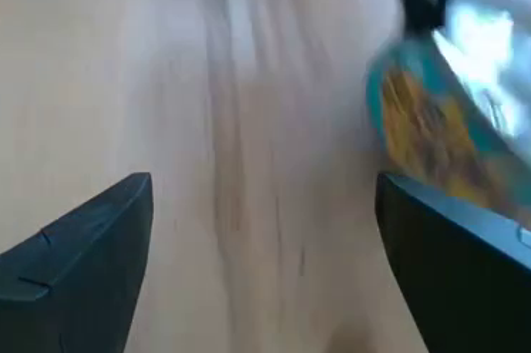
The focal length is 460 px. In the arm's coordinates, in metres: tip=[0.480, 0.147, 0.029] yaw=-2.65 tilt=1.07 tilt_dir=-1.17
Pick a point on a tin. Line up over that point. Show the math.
Tin: at (483, 133)
Spot straight below the gripper: (245, 246)
Error right in the picture ≈ 0.053 m
Error up in the picture ≈ 0.015 m
Picture right, in the arm's axes = (cos(yaw), sin(yaw)) = (cos(-2.65), sin(-2.65)) = (-0.882, -0.472)
Picture up, in the arm's axes = (-sin(yaw), cos(yaw)) = (0.472, -0.882)
Move = error right × picture right + error up × picture up = 0.053 × (-0.882, -0.472) + 0.015 × (0.472, -0.882) = (-0.040, -0.038) m
Target = tip + move = (0.480, 0.147) + (-0.040, -0.038) = (0.440, 0.109) m
Distance to move = √((-0.040)² + (-0.038)²) = 0.055 m
Lined up to begin with (within 0.02 m)? 0.055 ≥ 0.02, so no
